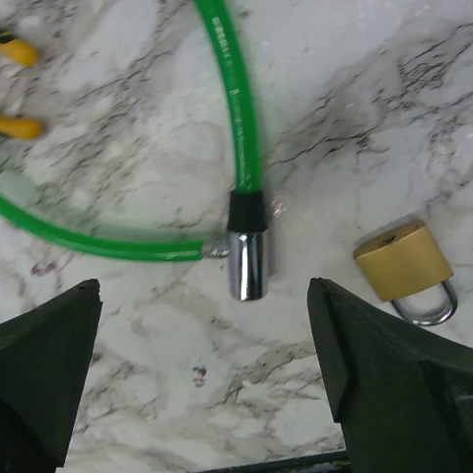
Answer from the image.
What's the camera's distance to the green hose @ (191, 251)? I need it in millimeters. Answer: 217 millimeters
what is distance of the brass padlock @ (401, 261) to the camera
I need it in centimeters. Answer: 18.7 centimeters
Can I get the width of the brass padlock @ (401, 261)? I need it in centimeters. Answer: 3.5 centimeters
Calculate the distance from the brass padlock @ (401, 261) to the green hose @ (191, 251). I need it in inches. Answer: 4.3 inches
